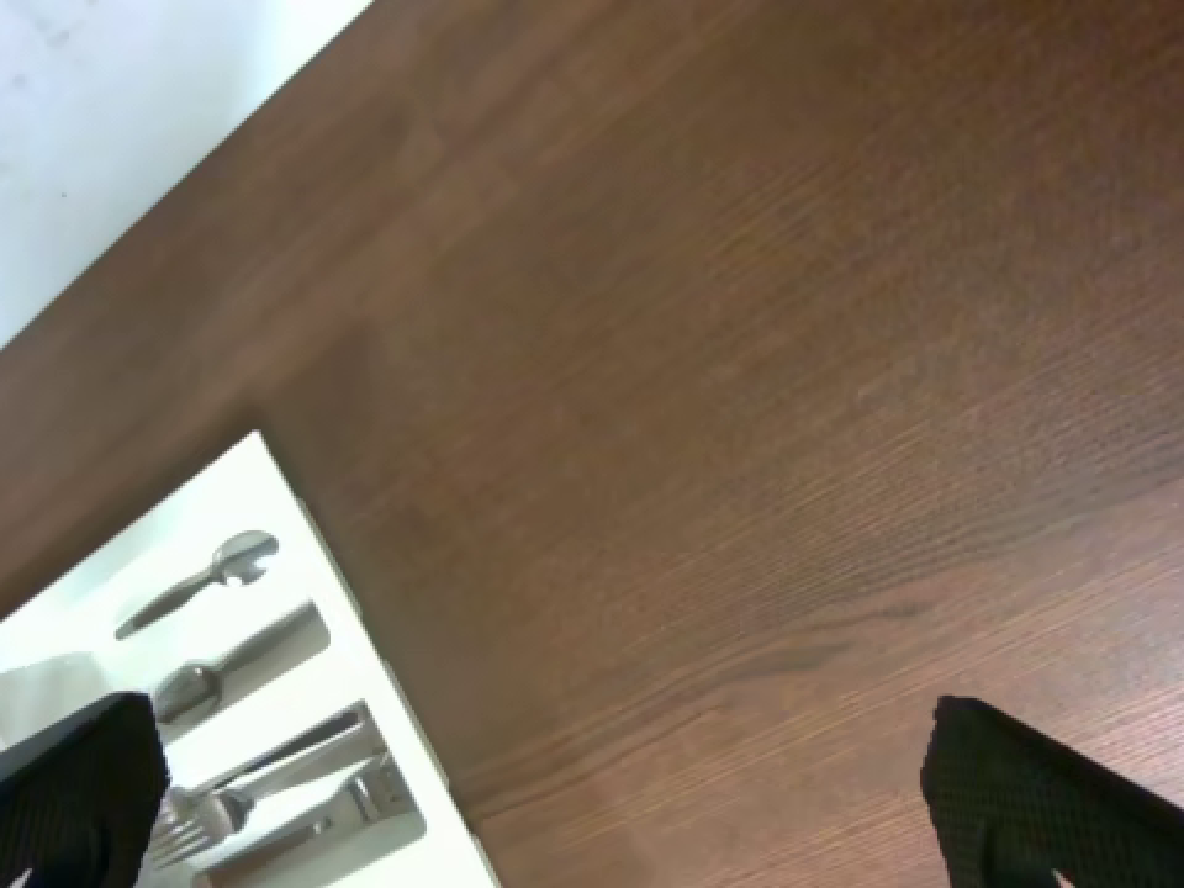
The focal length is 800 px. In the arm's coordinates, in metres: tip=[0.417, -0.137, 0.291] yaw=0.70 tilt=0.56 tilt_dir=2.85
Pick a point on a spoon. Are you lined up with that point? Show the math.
Spoon: pixel (238, 563)
Where the gripper would land: (745, 533)
Gap right in the image ≈ -0.285 m
Gap up in the image ≈ -0.027 m
Image right, in the arm's axes = (cos(yaw), sin(yaw)) = (cos(0.70), sin(0.70)) = (0.765, 0.644)
Image up, in the arm's axes = (-sin(yaw), cos(yaw)) = (-0.644, 0.765)
Move = gap right × image right + gap up × image up = -0.285 × (0.765, 0.644) + (-0.027) × (-0.644, 0.765) = (-0.201, -0.204) m
Target = tip + move = (0.417, -0.137) + (-0.201, -0.204) = (0.216, -0.341) m
Length of the move = √((-0.201)² + (-0.204)²) = 0.286 m
Lined up (within 0.02 m)? 0.286 ≥ 0.02, so no
